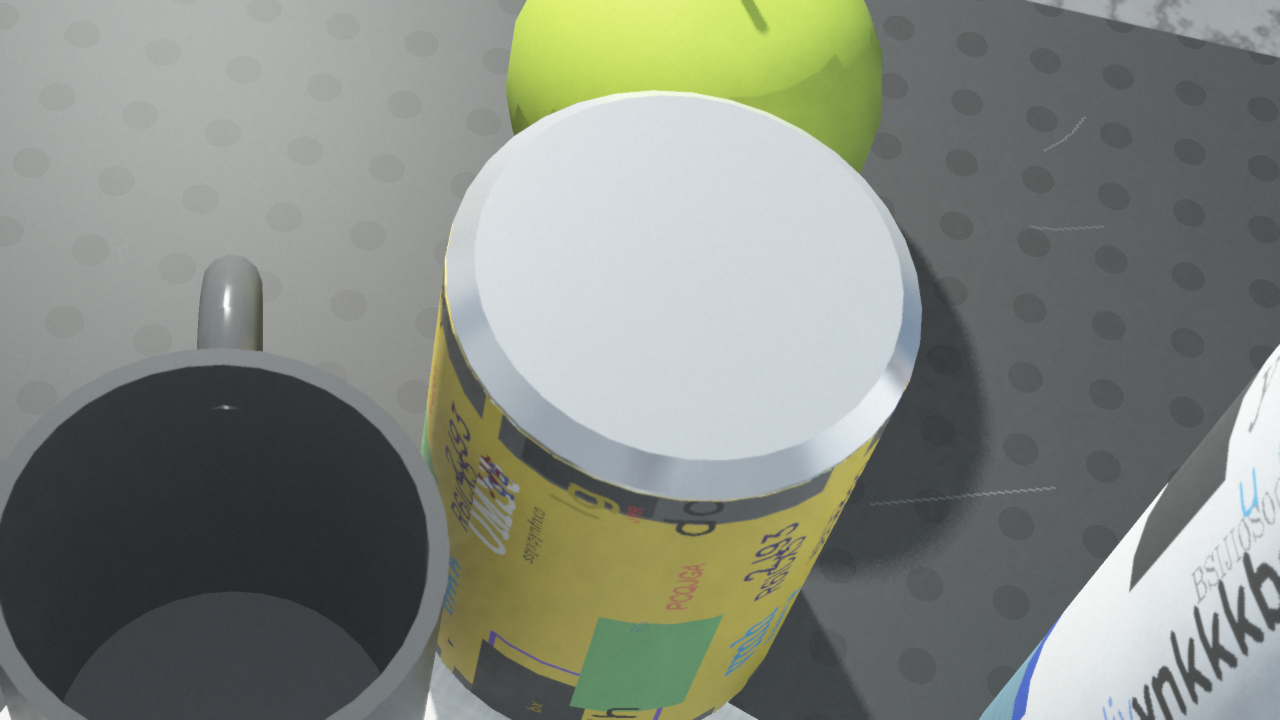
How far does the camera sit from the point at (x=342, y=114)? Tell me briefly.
Its depth is about 18 inches.
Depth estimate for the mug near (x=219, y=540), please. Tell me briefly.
Estimated at 14 inches.
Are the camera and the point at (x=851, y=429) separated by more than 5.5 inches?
yes
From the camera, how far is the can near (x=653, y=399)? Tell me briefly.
Estimated at 12 inches.
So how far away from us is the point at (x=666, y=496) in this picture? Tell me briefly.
About 12 inches.
